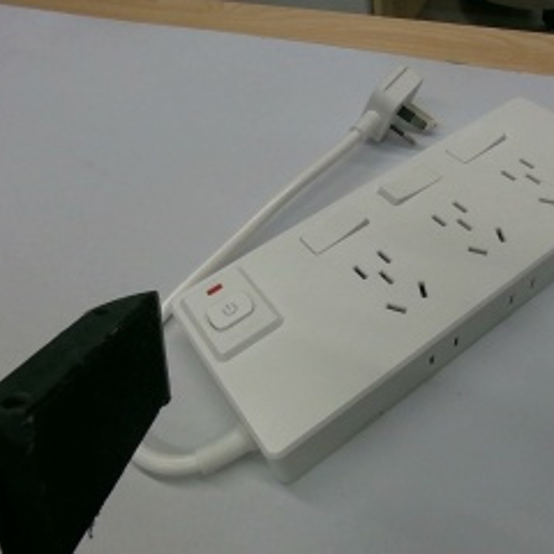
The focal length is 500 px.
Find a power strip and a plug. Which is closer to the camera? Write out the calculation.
Power strip: at (324, 324), depth ~ 19.3 cm
Plug: at (402, 118), depth ~ 28.4 cm
Comparison: 19.3 < 28.4
Closer: power strip
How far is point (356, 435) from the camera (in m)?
0.19
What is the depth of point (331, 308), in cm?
19.7
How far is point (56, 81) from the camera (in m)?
0.39
